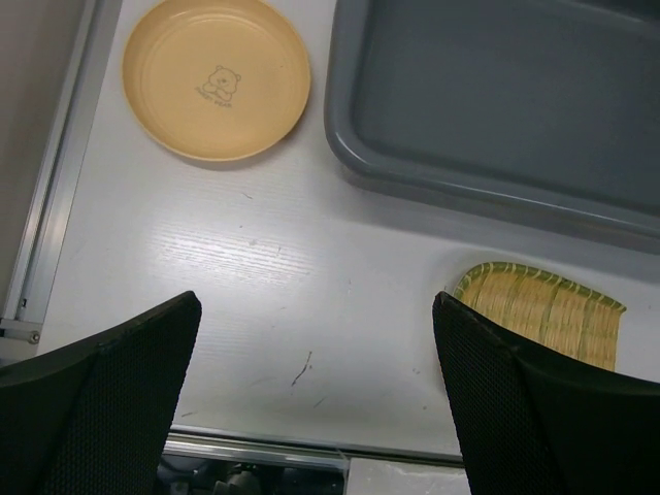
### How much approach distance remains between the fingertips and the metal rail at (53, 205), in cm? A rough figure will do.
22 centimetres or so.

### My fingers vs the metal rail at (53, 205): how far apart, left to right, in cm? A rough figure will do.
Should be 29 centimetres left.

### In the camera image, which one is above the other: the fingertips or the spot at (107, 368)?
The fingertips appear above the spot at (107, 368) in the camera image.

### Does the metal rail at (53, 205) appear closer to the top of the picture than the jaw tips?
Yes.

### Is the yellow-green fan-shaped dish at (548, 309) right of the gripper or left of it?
Looks like right.

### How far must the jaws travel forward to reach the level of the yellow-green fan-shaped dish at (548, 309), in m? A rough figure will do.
0.16 metres forward.

